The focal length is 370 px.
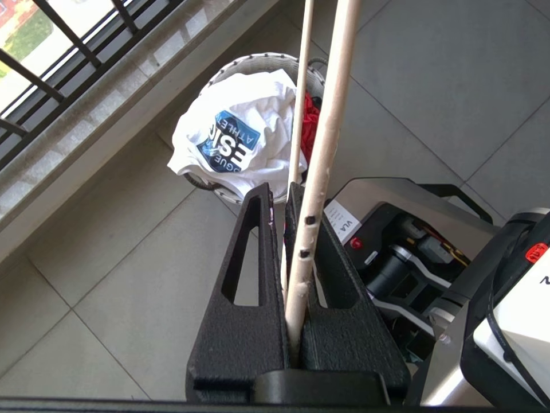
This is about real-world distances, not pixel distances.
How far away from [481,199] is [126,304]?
3.905ft

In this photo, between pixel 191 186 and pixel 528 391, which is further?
pixel 191 186

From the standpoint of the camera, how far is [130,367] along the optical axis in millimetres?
1156

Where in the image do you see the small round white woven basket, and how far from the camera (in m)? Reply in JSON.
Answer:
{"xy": [246, 62], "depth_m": 0.909}

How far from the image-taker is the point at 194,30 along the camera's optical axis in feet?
3.221

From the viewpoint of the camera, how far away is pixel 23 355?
44.58 inches

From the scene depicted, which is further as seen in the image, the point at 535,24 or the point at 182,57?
the point at 535,24

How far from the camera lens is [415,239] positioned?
3.488ft

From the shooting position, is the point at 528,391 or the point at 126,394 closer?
the point at 528,391

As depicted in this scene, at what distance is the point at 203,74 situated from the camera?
1.194 metres

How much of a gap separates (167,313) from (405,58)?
44.79 inches

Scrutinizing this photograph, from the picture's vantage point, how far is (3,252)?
1.052 meters

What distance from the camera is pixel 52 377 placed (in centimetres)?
113.5

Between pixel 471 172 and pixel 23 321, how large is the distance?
1.526 meters

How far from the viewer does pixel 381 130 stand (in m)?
1.249

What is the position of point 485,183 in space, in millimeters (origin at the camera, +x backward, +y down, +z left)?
(-1256, -73, -672)

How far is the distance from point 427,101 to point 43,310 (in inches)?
56.04

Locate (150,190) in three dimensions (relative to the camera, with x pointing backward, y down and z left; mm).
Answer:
(-1202, -54, 409)
